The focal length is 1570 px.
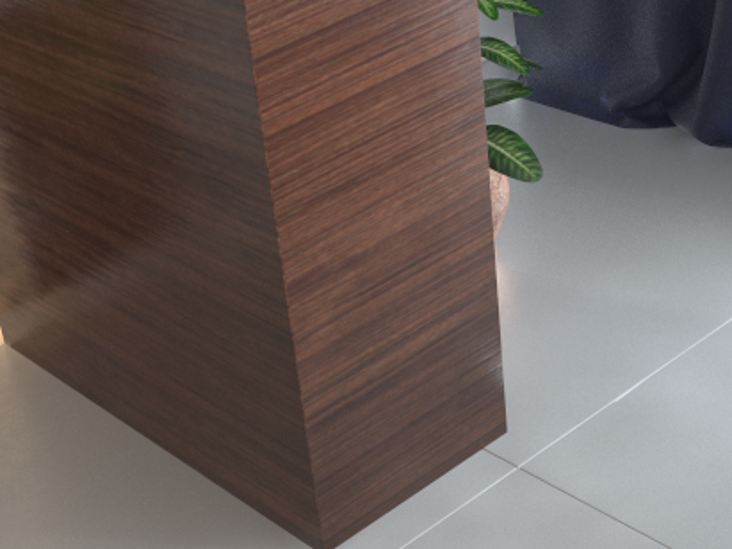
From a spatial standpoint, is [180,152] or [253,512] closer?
[180,152]

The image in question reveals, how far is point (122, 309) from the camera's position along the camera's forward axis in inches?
113

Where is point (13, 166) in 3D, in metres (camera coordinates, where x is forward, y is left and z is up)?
(2.95, 0.67, 0.21)

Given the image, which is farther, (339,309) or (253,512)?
(253,512)

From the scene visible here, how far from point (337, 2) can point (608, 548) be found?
1009mm

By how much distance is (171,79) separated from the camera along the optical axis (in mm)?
2393

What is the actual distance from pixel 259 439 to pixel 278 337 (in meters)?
0.27

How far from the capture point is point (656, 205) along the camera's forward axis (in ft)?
11.8

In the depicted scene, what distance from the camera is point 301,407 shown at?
252 cm

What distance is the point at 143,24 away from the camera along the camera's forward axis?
2386 mm

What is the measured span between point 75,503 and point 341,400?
61cm

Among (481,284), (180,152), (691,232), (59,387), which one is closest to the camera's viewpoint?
(180,152)

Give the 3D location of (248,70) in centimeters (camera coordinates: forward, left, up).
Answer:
(223, 17, 29)

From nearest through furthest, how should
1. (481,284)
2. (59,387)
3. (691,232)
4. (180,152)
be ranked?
(180,152), (481,284), (59,387), (691,232)

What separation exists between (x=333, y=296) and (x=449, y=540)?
1.62ft

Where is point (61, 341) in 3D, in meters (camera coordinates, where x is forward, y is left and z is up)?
(3.13, 0.61, -0.13)

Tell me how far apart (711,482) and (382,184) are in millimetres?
797

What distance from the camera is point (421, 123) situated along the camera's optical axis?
2.50 metres

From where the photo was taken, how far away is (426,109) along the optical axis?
8.20ft

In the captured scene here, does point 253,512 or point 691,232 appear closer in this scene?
point 253,512

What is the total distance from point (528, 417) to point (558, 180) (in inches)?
36.9

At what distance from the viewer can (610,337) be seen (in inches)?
124

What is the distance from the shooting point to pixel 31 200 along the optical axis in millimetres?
2956
